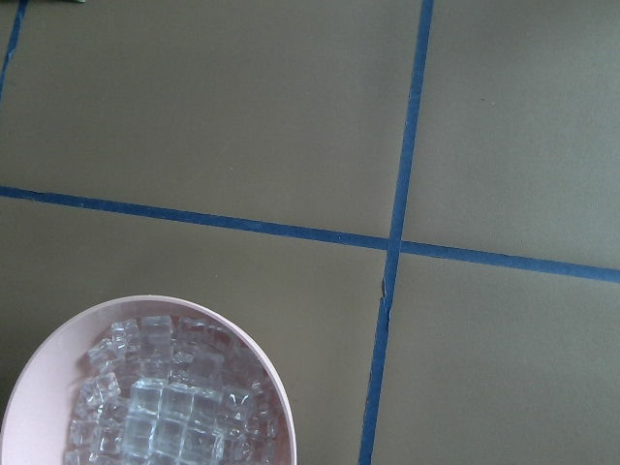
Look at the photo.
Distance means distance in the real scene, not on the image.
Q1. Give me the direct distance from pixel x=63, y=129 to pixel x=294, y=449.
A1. 36.2 cm

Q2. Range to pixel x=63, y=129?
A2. 43.3 cm

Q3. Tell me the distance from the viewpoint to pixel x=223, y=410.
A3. 32.7 cm

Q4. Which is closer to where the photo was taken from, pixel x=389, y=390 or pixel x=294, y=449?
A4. Pixel x=294, y=449

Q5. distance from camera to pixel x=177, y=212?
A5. 40.8 cm

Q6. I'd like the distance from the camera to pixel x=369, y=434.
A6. 36.5 cm

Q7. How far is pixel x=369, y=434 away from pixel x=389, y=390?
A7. 3.9 cm

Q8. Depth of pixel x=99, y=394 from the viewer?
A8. 34.2 cm

